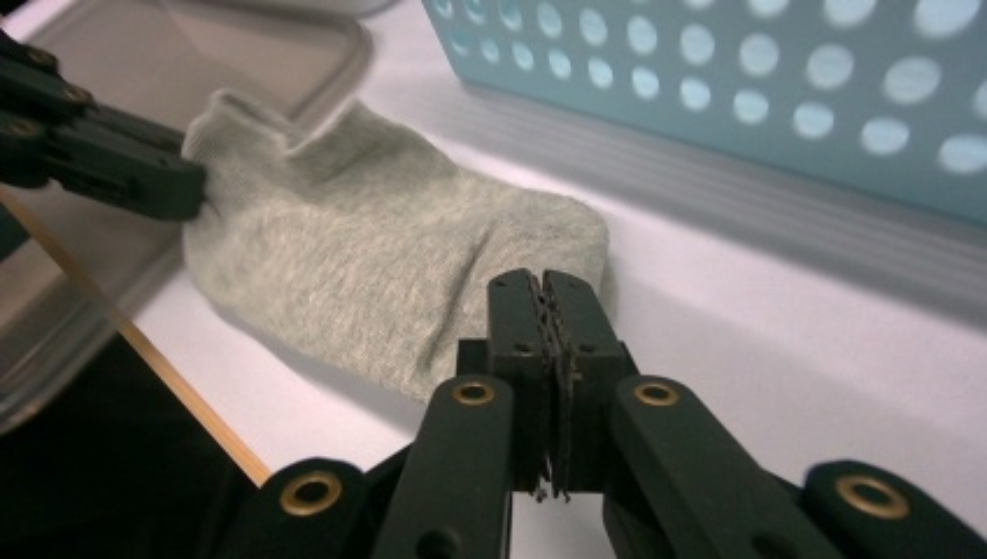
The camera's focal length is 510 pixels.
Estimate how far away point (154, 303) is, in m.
0.19
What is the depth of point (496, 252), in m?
0.12
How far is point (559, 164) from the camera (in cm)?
16.8
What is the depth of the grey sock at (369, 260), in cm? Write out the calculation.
Real size: about 7.2 cm
Opposite edges: (325, 360), (423, 141)
Apparent size = sqrt((423 - 325)^2 + (360 - 141)^2) = 240 px
Distance = focal length * real size / apparent size = 510 * 7.2 / 240 = 15.3 cm
